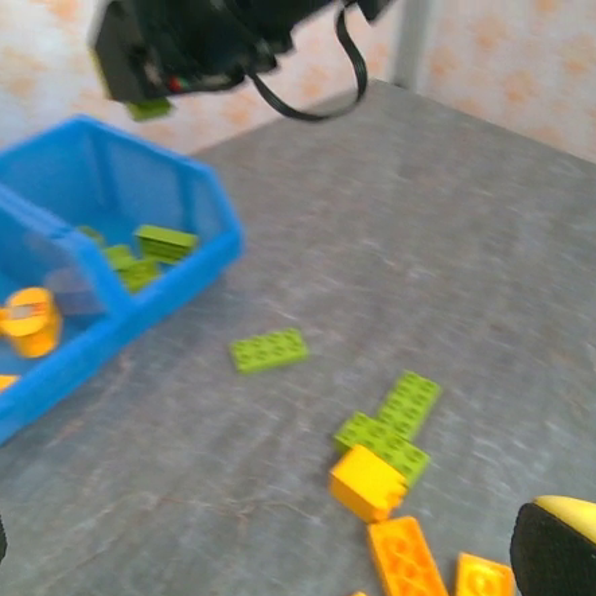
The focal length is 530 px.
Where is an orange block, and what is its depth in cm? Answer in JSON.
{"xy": [415, 591], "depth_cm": 32.6}
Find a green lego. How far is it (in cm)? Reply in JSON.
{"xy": [280, 349], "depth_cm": 47.8}
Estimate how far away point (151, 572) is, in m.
0.36
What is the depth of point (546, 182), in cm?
66.8
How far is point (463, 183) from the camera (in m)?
0.67
